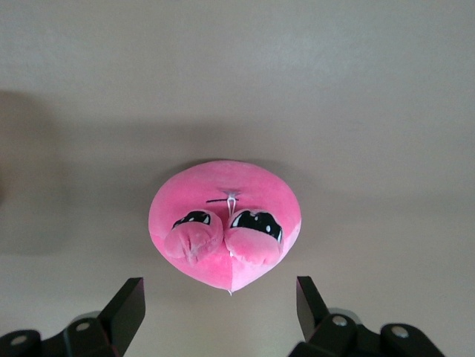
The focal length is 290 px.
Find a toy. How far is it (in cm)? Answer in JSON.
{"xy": [225, 219], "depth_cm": 27.9}
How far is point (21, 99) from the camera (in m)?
0.395
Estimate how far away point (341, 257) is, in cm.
45.4
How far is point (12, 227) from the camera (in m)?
0.454
